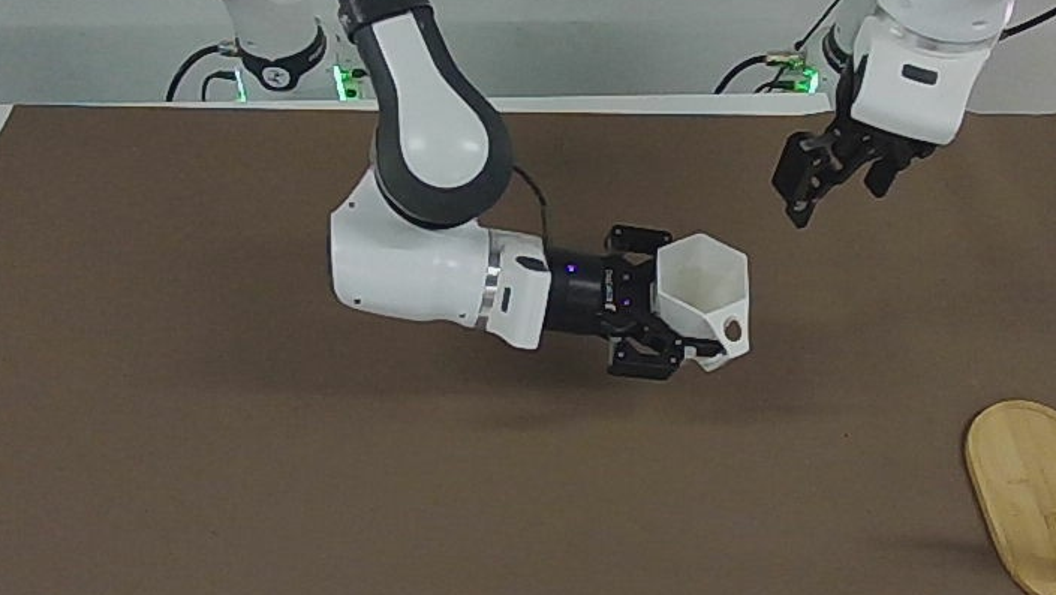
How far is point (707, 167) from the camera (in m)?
1.189
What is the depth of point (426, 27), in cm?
67.6
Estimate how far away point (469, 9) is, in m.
1.854
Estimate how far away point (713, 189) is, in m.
1.170
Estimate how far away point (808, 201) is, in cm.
70.8
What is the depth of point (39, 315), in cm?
103.9
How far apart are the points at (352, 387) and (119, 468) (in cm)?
24.3
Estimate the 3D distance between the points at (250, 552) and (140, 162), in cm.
56.0
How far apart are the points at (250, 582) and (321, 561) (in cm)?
6.6
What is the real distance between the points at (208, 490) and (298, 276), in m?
0.272
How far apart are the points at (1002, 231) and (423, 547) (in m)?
0.780
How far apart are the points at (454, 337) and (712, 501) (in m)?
0.332
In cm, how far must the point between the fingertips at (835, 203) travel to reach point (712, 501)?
33.5
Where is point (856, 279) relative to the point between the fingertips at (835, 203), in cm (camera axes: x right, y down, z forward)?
11.9, 6.0, 32.2
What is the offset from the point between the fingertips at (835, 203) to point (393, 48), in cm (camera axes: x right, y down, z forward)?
-34.9, -10.3, -9.5
